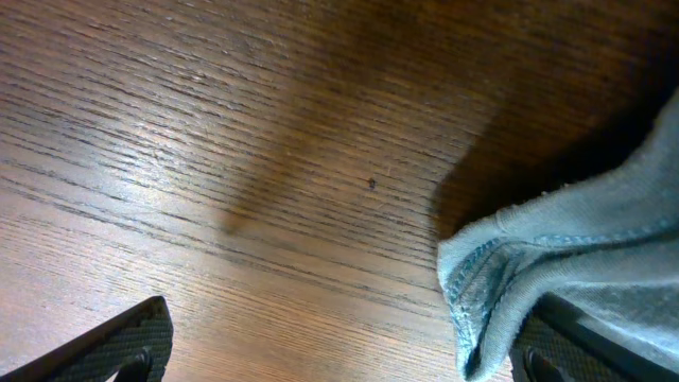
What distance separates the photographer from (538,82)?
0.063 meters

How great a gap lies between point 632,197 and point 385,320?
0.072m

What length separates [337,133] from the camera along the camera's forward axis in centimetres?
7.5

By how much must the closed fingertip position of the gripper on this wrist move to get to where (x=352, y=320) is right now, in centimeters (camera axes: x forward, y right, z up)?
(1.7, 0.5, -0.8)

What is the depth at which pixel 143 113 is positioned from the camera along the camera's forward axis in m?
0.080

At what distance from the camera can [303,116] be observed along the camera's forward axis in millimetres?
74

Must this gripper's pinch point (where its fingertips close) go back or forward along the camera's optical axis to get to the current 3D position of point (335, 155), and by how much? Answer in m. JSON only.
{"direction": "back", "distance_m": 0.017}

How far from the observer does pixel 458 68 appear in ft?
0.208

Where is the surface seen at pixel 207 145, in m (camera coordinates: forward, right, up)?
(0.082, -0.032, 0.011)

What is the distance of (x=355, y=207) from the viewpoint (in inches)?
3.37

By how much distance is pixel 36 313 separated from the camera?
0.468 ft

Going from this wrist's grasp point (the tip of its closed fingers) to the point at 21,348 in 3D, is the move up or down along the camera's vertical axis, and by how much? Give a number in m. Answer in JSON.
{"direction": "down", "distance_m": 0.042}

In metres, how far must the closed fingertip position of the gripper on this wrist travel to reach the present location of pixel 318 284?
0.012

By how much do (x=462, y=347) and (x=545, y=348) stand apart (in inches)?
1.17

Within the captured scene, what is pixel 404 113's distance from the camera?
0.070m

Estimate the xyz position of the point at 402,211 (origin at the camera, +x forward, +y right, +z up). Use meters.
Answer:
(0.084, 0.015, -0.005)

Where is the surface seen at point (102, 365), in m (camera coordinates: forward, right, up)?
(0.068, -0.048, -0.035)

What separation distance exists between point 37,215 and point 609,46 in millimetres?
152

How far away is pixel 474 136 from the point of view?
70 mm

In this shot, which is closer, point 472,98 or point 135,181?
point 472,98

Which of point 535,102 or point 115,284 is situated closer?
point 535,102

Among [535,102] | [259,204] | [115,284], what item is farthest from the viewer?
[115,284]

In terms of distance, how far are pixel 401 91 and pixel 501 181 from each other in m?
0.030

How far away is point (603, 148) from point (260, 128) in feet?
0.232

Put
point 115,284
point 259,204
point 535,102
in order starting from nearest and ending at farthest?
point 535,102 → point 259,204 → point 115,284

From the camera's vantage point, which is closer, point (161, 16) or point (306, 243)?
point (161, 16)

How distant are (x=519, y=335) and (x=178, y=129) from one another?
9.9 cm
